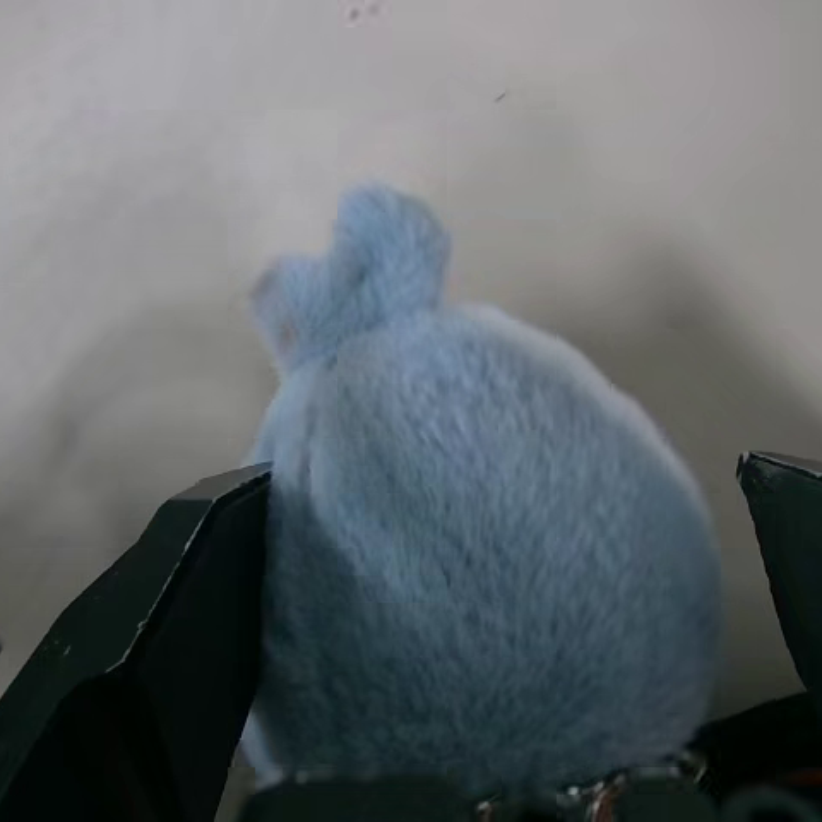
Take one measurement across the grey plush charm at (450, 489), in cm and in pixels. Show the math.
Real span ≈ 5.5 cm
Edge pixels: (271, 486), (700, 495)
Apparent span = √((700 − 271)² + (495 − 486)²) = 429 px
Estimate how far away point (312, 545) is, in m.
0.08
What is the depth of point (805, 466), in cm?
8.5
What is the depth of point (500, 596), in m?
0.07
